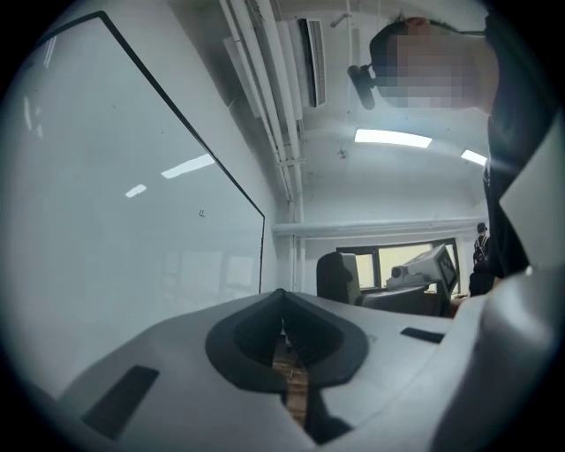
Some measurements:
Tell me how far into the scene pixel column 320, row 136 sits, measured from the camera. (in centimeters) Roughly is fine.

Looks like 190 centimeters.

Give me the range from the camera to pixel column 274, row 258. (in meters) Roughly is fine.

The depth is 2.28 meters.

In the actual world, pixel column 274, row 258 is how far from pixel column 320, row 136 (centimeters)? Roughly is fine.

It comes to 221 centimeters.

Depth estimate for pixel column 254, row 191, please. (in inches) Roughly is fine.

Approximately 64 inches.

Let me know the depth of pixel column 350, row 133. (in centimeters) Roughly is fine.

Looks like 180 centimeters.

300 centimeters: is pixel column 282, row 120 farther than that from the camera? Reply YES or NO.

NO

